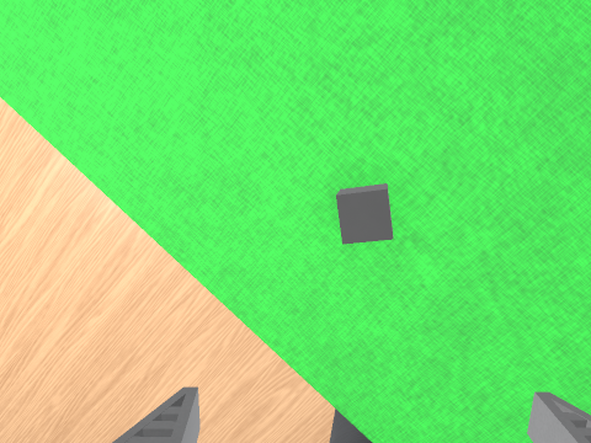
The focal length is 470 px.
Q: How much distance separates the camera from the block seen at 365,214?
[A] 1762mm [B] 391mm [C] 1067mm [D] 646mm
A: [B] 391mm
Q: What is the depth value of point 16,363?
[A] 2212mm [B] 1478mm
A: [B] 1478mm
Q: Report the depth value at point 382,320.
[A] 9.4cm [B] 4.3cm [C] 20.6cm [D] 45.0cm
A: [D] 45.0cm
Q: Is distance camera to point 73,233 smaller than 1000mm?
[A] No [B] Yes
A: [A] No
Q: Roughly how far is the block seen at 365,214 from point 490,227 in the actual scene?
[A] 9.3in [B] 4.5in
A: [B] 4.5in
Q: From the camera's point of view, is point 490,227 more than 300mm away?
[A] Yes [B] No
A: [A] Yes
